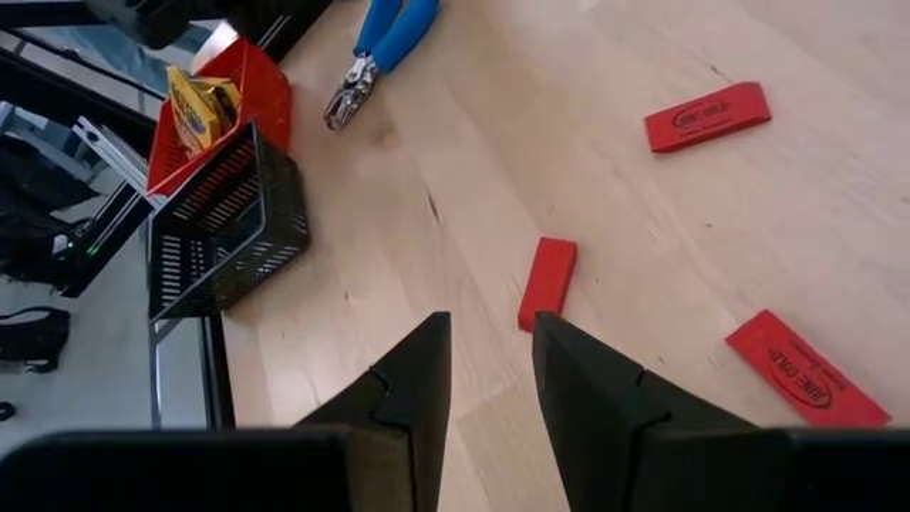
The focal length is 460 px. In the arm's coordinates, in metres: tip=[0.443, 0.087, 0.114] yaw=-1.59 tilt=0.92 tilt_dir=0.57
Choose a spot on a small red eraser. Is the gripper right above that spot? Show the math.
Small red eraser: at (814, 386)
Going straight down, the gripper lands at: (643, 377)
Error right in the picture ≈ 0.060 m
Error up in the picture ≈ -0.007 m
Picture right, in the arm's axes = (cos(yaw), sin(yaw)) = (cos(-1.59), sin(-1.59)) = (-0.019, -1.000)
Picture up, in the arm's axes = (-sin(yaw), cos(yaw)) = (1.000, -0.019)
Move = error right * picture right + error up * picture up = 0.060 * (-0.019, -1.000) + (-0.007) * (1.000, -0.019) = (-0.008, -0.060) m
New position = tip + move = (0.443, 0.087) + (-0.008, -0.060) = (0.435, 0.027) m
Distance to move = sqrt((-0.008)^2 + (-0.060)^2) = 0.061 m
Lined up (within 0.02 m)? 0.061 >= 0.02, so no
